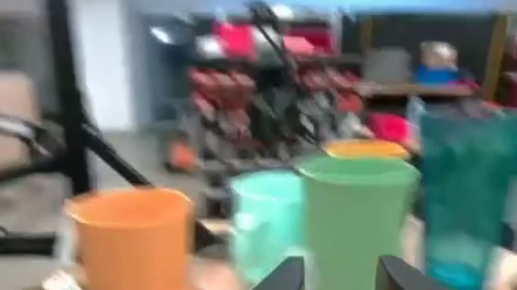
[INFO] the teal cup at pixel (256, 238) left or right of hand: Left.
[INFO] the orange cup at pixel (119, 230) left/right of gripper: Left.
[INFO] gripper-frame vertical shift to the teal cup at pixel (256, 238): 11 cm down.
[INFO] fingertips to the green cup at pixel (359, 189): 19 cm.
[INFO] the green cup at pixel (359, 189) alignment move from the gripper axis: 3 cm to the right / 4 cm down.
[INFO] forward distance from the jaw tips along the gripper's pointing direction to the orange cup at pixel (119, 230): 15 cm.
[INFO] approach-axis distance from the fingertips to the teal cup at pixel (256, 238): 24 cm.
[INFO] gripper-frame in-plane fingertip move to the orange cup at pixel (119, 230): 12 cm to the left / 6 cm down.
